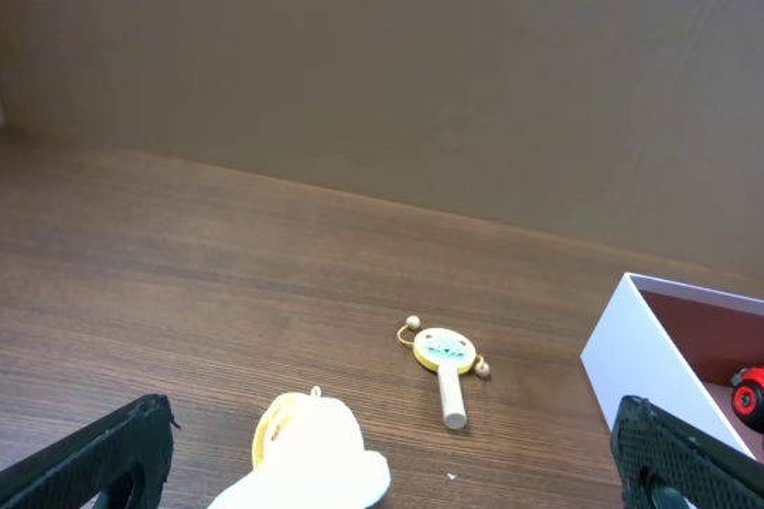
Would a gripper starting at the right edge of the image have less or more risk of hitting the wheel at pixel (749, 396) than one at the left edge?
More
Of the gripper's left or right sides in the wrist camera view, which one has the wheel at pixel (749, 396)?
Right
